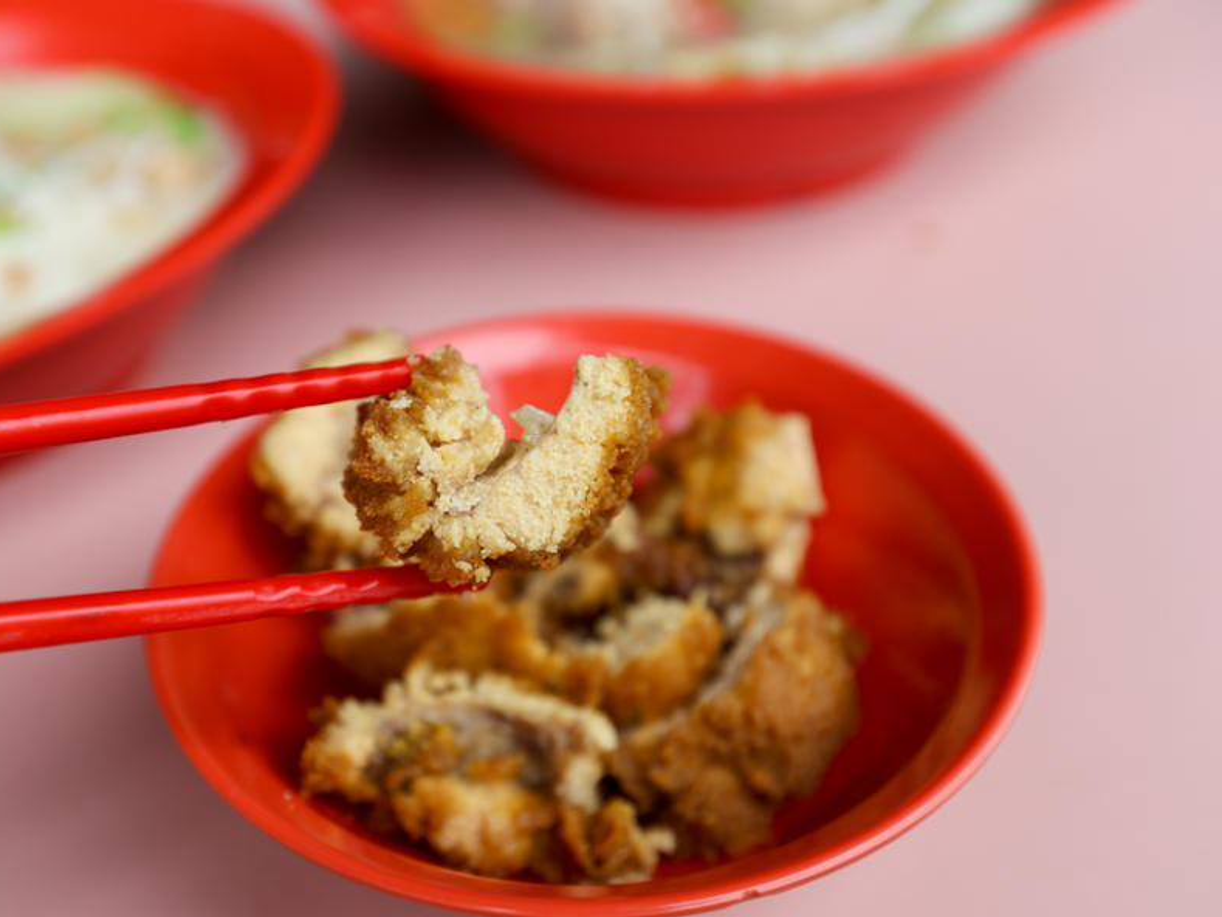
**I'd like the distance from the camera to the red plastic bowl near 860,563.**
32.8 cm from the camera.

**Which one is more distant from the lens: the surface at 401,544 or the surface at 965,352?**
The surface at 965,352, by depth.

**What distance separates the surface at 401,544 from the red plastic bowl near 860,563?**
Around 10.7 cm.

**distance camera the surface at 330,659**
Looks like 31.9 cm.

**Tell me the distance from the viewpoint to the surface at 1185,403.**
The surface at 1185,403 sits about 38.7 cm away.

